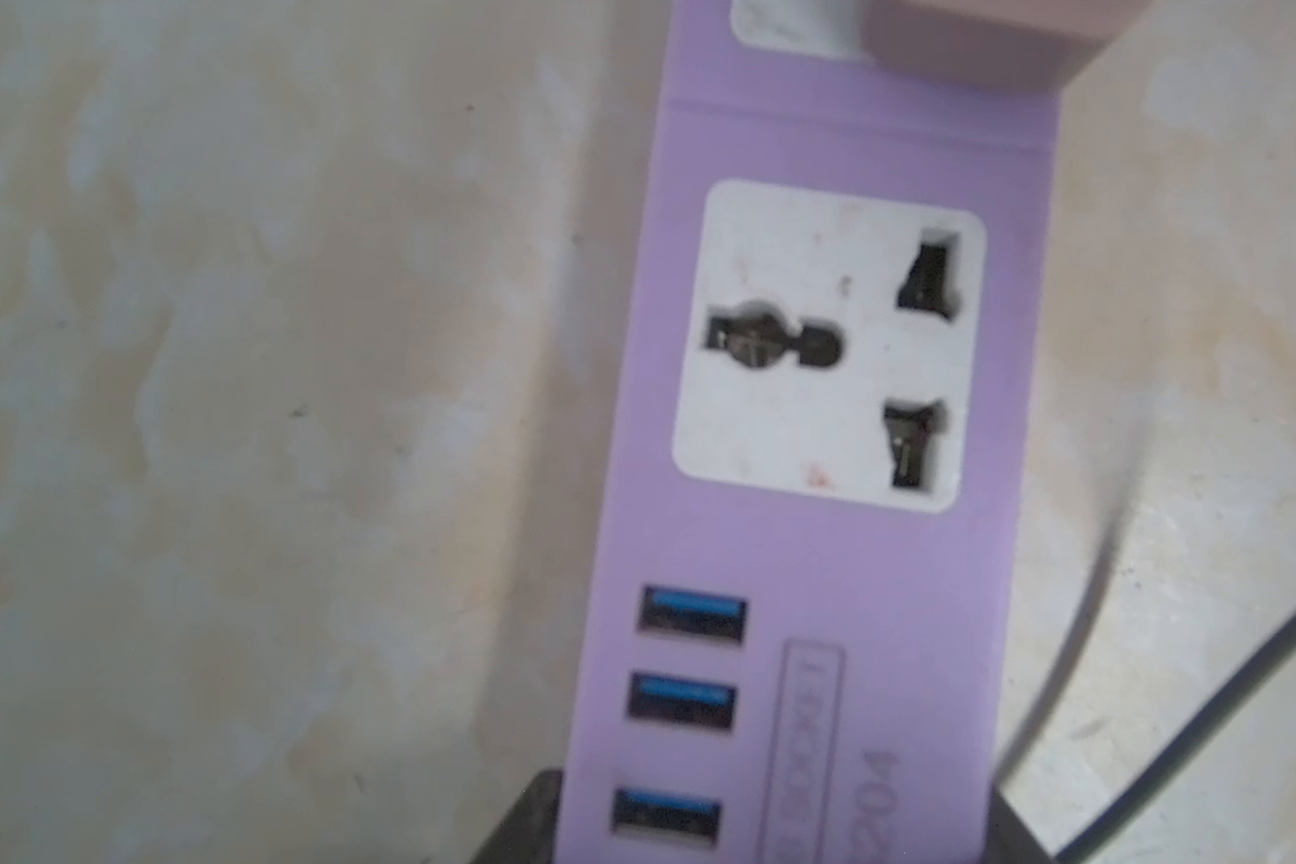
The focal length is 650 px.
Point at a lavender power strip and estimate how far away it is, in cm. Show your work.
Pixel: (815, 528)
Edges: (620, 374), (1026, 416)
Size in pixels = √((1026 − 620)² + (416 − 374)²) = 408 px
True size ≈ 4.3 cm
Distance = focal length × true size ÷ size in pixels = 650 × 4.3 ÷ 408 = 6.9 cm
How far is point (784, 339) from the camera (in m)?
0.070
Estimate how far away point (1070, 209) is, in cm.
10.1
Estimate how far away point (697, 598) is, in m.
0.069
